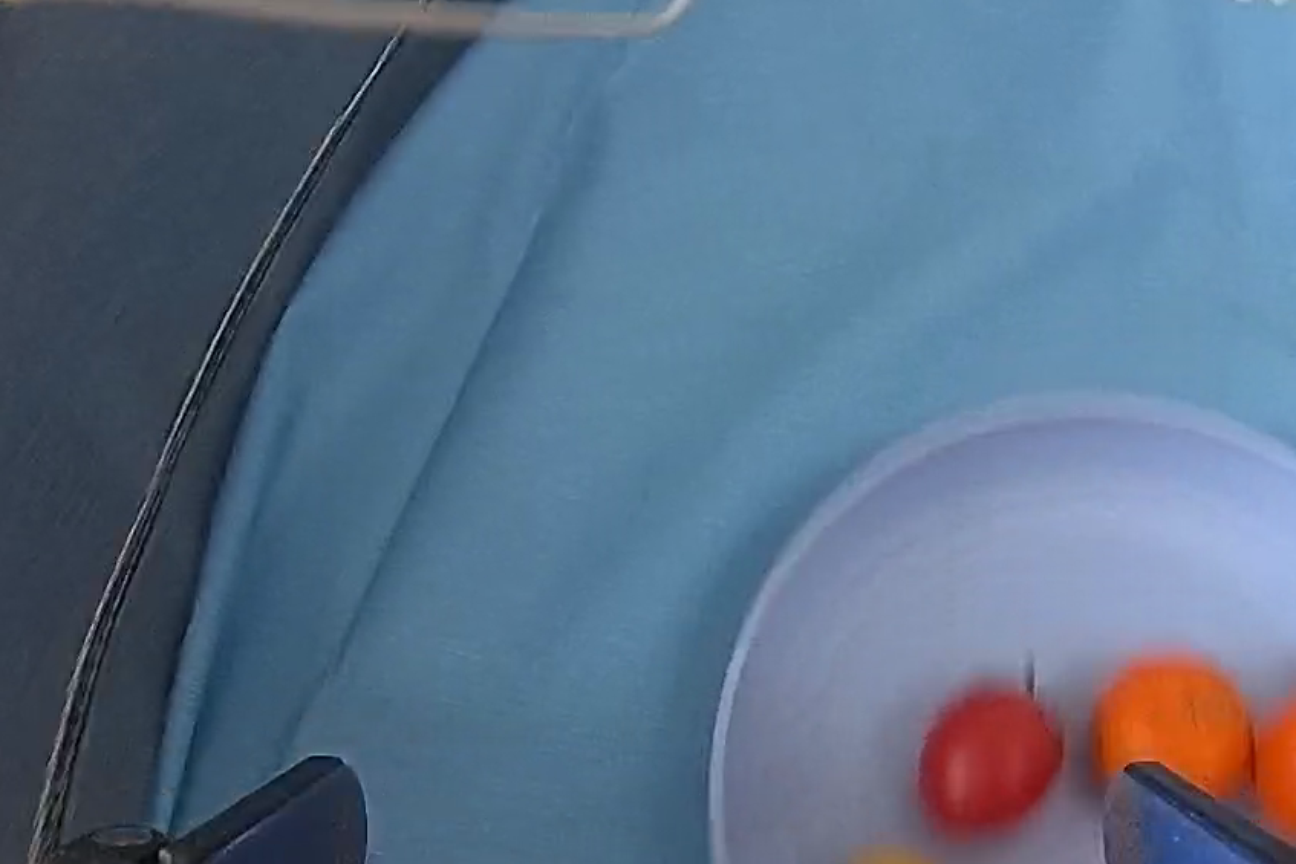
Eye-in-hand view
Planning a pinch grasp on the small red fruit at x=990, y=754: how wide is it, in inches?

roughly 1.3 in

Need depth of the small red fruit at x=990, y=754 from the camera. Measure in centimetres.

roughly 22.7 cm

